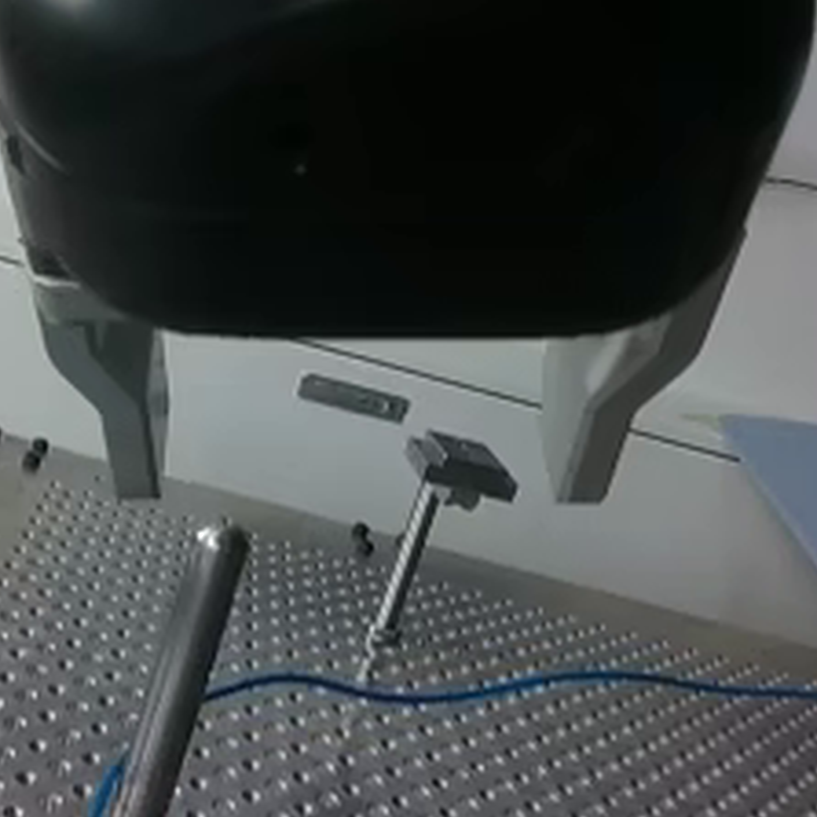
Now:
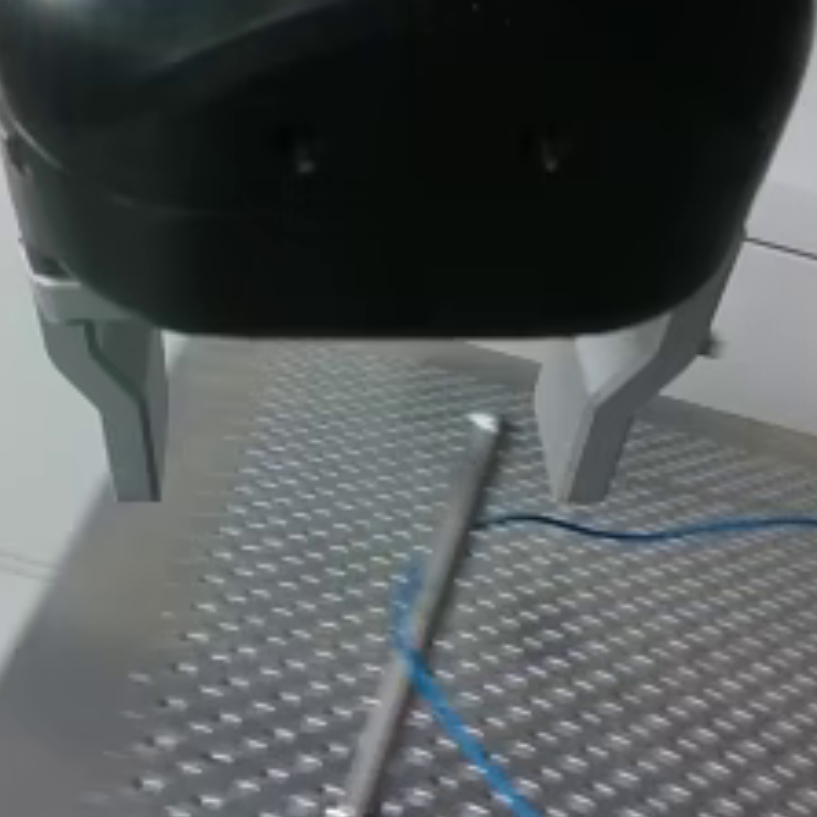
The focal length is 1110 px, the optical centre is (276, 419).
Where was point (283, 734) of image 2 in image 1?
out of view
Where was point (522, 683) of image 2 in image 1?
out of view
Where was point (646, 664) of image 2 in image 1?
out of view
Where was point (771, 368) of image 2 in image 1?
[573, 532]
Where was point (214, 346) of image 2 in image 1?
out of view
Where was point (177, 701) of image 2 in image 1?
out of view
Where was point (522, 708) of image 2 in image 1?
out of view
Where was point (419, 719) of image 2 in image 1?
out of view
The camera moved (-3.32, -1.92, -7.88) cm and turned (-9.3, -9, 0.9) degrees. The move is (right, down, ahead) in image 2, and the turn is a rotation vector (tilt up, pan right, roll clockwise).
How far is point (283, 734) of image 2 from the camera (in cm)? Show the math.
Same point in image 1: out of view, so can't triangulate
Depth by eye ≈ 40.4 cm
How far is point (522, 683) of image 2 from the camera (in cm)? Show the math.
Same point in image 1: out of view, so can't triangulate
Depth by eye ≈ 46.2 cm
